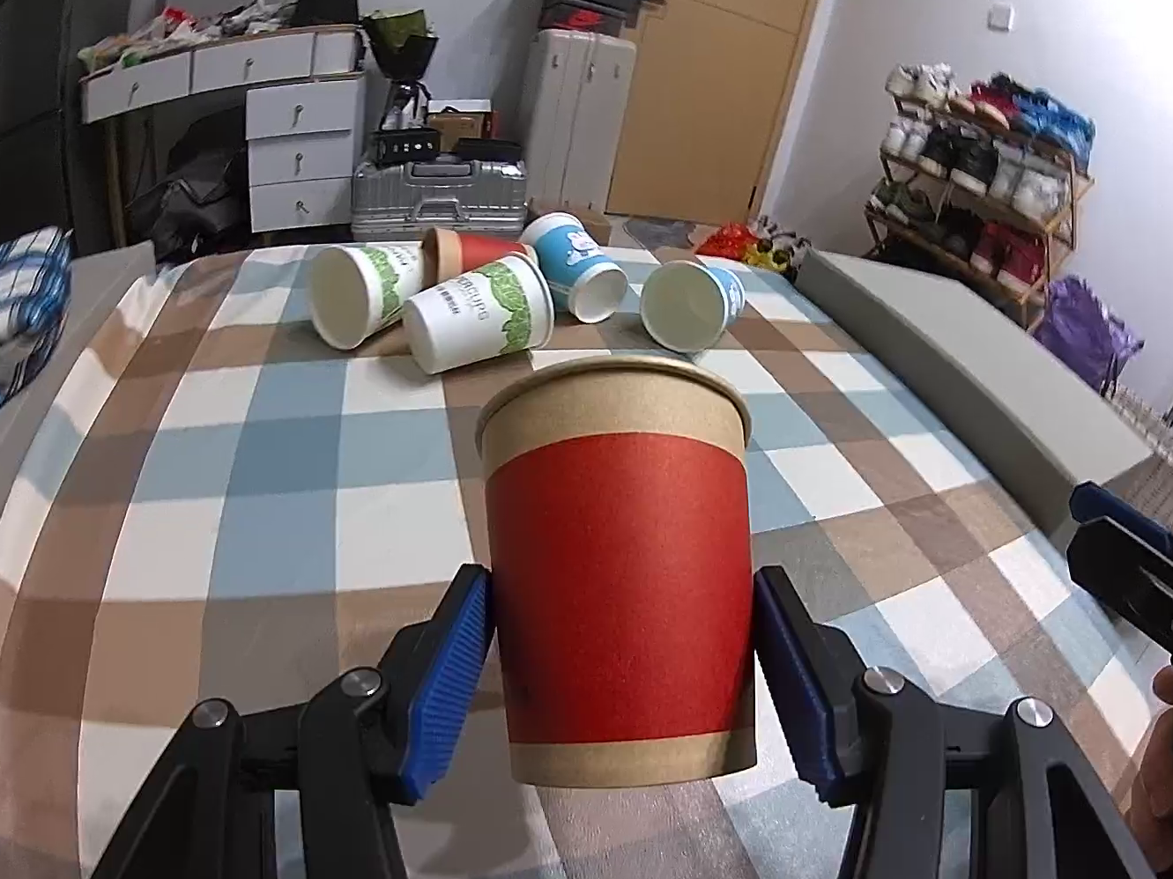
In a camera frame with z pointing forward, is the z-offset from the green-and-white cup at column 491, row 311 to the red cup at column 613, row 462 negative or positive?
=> Negative.
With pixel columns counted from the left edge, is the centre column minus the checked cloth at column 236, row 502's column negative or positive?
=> Positive.
